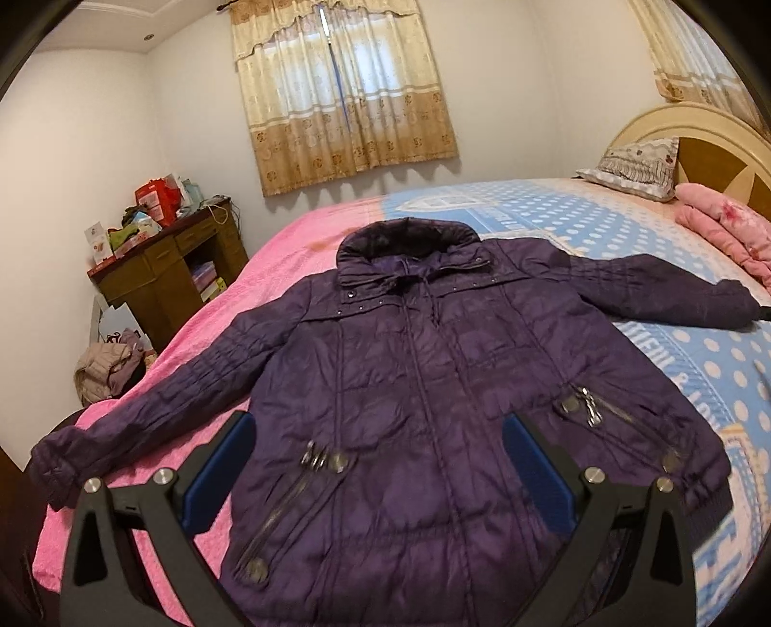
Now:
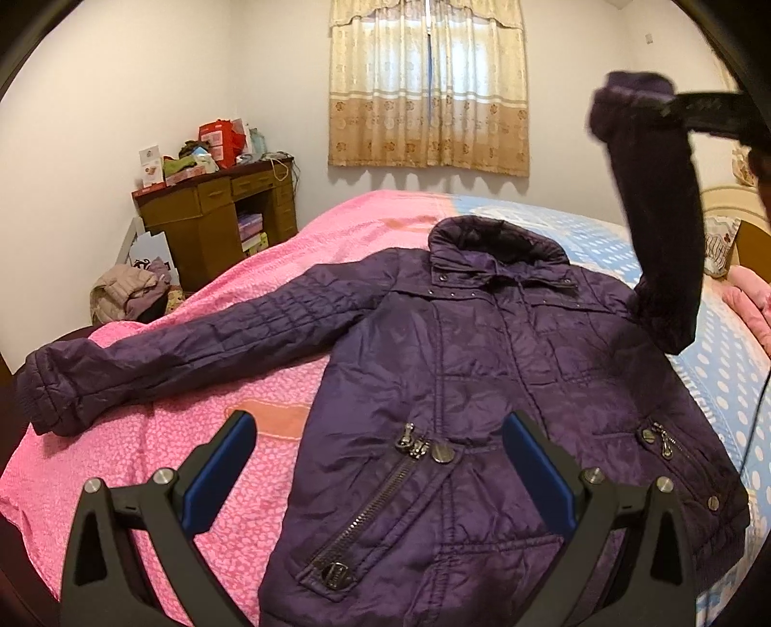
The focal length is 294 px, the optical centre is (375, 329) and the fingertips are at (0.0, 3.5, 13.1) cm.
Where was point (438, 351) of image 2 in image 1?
[339, 369]
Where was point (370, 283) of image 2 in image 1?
[284, 319]
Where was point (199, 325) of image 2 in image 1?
[152, 393]
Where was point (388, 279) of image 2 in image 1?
[300, 310]
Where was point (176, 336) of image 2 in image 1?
[138, 406]
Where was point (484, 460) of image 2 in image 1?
[371, 464]
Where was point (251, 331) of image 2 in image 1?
[189, 389]
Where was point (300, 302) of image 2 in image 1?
[224, 354]
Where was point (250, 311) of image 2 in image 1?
[187, 372]
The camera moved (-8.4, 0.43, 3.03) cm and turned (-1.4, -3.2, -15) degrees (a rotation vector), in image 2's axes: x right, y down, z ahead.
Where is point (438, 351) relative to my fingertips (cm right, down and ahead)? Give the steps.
Match in image 1: (339, 369)
Lens distortion: small
Corrected for the turn = (339, 369) rotated by (1.4, 3.2, 15) degrees = (347, 353)
Parallax in x = 347 − 438 = -91 px
Pixels from centre = 347 − 375 = -28 px
Depth = (focal length × move right − pixels from centre × move ahead) / parallax = (294 × (-8.4) − (-28) × 3.03) / (-91) = (-2469.6 − (-84.84)) / (-91) = -2384.76 / (-91) = 26.2 cm
Right of the camera = (x − centre x) × depth / focal length = (438 − 375) × 26.2 / 294 = 5.6 cm
Down from the camera = (y − centre y) × depth / focal length = (351 − 329) × 26.2 / 294 = 2.0 cm
Offset = (right, down, depth) − fingertips = (5.6, 2.0, 26.2) − (0.0, 3.5, 13.1) = (5.6, -1.5, 13.1) cm
Between the fingers? no
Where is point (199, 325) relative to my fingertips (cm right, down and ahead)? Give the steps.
Match in image 1: (152, 393)
Lens distortion: too large to triangulate
Estimated depth ≈ 23.8 cm
Right of the camera ≈ -16.4 cm
Down from the camera ≈ -0.4 cm
Offset = (right, down, depth) − fingertips = (-16.4, -0.4, 23.8) − (0.0, 3.5, 13.1) = (-16.4, -3.9, 10.7) cm
Between the fingers? no
